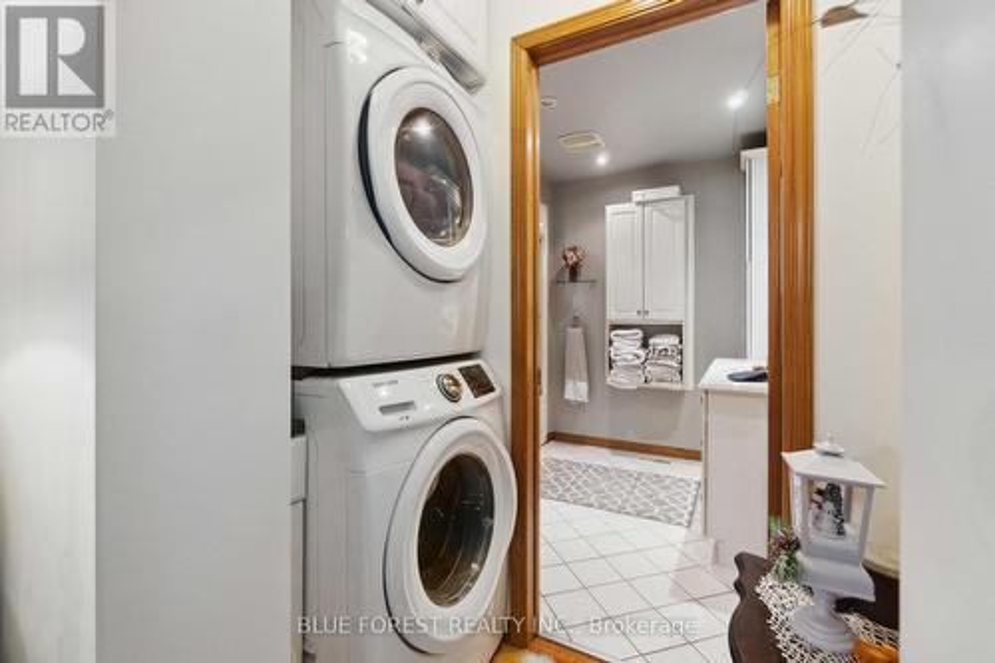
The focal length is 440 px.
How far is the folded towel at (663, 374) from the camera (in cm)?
366.0
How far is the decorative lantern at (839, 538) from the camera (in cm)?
74.3
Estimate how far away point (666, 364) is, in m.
3.65
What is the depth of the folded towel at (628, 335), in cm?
382.4
